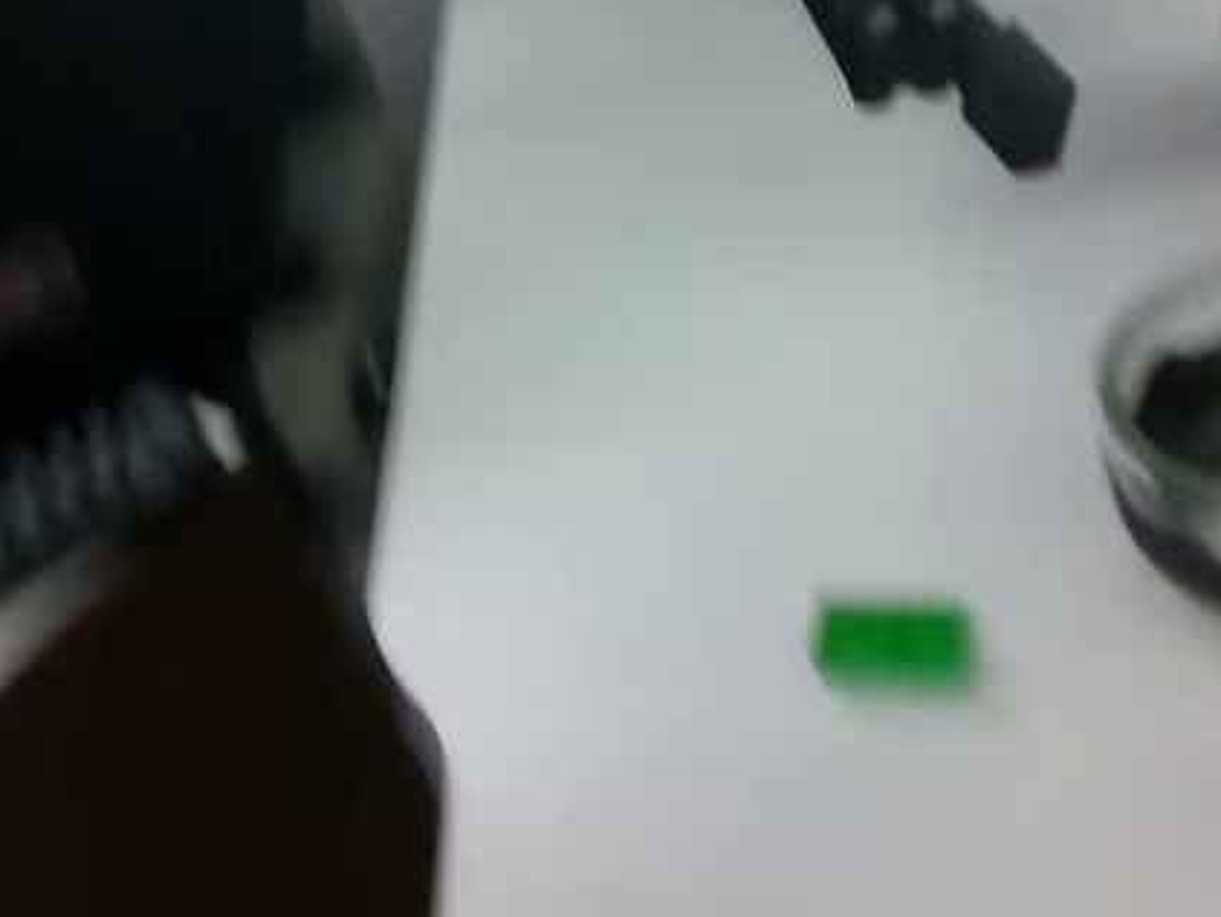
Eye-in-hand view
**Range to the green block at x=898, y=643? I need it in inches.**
14.8

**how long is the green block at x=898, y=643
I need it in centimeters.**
3.4

